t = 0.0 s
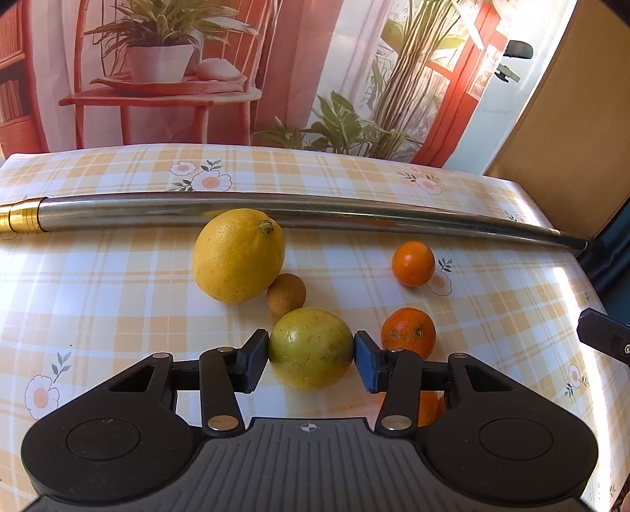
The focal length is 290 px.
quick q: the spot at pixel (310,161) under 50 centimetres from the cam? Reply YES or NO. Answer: YES.
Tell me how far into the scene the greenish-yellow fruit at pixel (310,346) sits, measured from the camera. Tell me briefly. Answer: 12.7 centimetres, roughly.
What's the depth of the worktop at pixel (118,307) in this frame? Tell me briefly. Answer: The depth is 16.7 centimetres.
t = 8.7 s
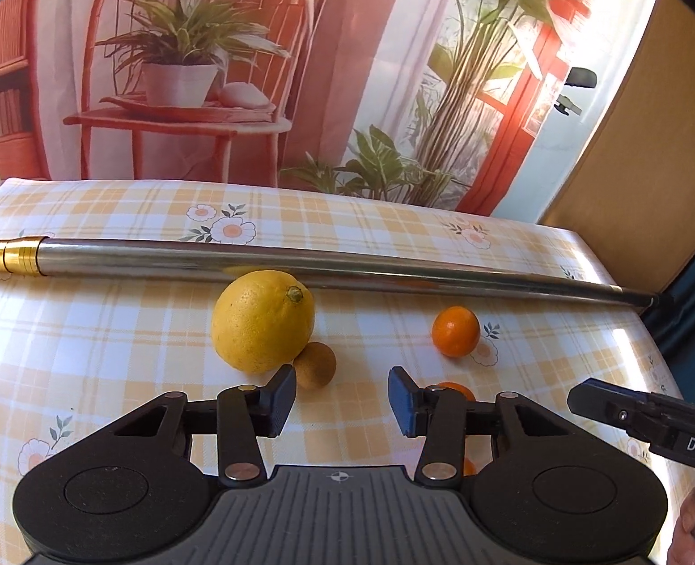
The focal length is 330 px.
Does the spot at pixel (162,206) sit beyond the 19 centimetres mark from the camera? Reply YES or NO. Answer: YES.
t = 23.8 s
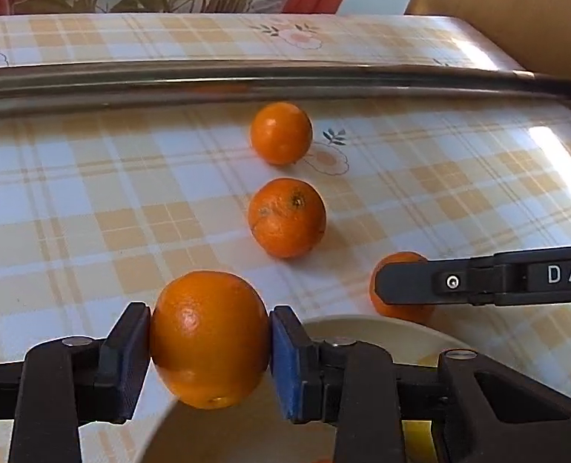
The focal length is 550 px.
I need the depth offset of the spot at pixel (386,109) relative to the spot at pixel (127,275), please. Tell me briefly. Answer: My estimate is 17.7 centimetres.
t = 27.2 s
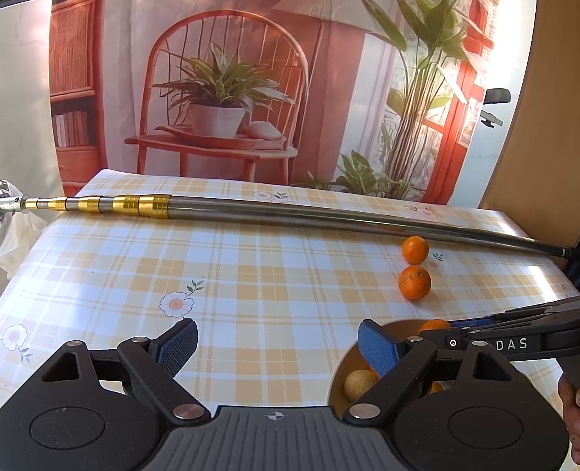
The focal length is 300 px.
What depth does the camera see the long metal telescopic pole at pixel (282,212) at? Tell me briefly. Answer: I'd say 37.5 centimetres.
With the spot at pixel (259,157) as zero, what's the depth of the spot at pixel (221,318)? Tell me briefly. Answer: My estimate is -52.2 centimetres.
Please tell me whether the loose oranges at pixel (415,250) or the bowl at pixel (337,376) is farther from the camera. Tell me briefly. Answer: Probably the loose oranges.
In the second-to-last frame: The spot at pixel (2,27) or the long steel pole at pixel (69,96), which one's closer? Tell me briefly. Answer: I'd say the long steel pole at pixel (69,96).
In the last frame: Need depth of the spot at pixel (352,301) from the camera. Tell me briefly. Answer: Maybe 29.6 centimetres.
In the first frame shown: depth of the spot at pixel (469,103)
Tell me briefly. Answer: Its depth is about 55.6 centimetres.
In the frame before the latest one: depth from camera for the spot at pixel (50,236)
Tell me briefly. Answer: I'd say 23.7 centimetres.
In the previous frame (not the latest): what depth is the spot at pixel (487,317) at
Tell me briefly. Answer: About 29.7 centimetres from the camera.
